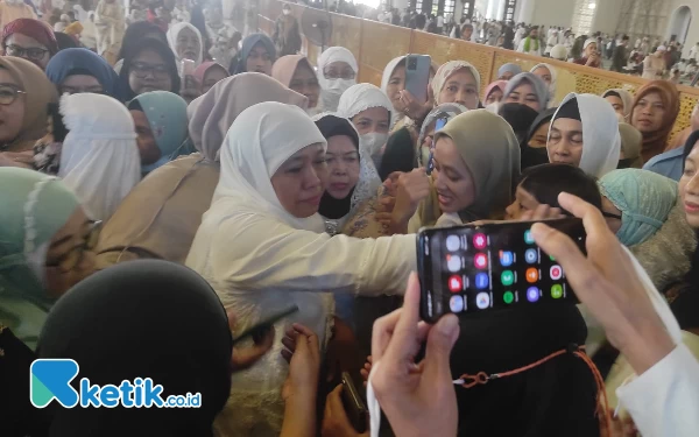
How wide should I open the fingers to get around the smartphone at (491, 268)? Reply in plain English.
=> My estimate is 8.1 centimetres.
How long is the smartphone at (491, 268) in reality? Reply in plain English.
=> Somewhere around 16.1 centimetres.
The smartphone at (491, 268) vs the eyeglasses at (78, 249), which is nearer the lens? Reply in plain English.
=> The smartphone is closer.
Taking depth into account, what's the distance between the smartphone at (491, 268) and the eyeglasses at (78, 249)? Reply in plain English.
=> Straight line: 65.5 centimetres.
